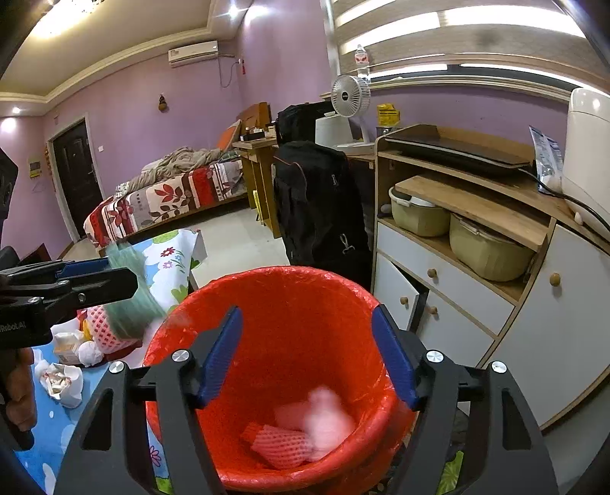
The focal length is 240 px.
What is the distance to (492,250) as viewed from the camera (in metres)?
0.34

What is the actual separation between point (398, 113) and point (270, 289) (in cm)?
88.5

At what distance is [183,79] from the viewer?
251.2 cm

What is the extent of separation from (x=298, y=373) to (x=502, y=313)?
1.433 feet

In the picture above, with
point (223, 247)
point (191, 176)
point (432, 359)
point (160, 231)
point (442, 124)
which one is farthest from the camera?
point (160, 231)

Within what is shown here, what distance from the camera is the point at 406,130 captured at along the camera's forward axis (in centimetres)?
59.9

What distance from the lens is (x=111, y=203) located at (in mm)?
1751

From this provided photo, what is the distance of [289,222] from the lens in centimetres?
88.5

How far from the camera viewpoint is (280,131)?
3.301ft

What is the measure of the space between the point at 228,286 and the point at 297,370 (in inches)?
7.15

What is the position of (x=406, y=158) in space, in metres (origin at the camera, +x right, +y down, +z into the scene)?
(0.244, -0.229, 0.509)

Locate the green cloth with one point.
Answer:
[129, 301]

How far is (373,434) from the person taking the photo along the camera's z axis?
118 millimetres

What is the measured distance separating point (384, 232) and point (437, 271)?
21.3 cm

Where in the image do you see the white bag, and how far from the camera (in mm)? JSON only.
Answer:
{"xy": [328, 419], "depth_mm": 289}

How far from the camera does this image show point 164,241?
1.712ft

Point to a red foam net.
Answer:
(278, 446)

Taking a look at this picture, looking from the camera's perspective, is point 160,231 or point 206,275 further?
point 160,231

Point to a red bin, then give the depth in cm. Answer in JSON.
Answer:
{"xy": [285, 281], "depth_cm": 30.1}

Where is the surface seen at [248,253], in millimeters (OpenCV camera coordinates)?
(-422, 9, 1650)

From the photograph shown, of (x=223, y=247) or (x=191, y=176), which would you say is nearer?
(x=223, y=247)
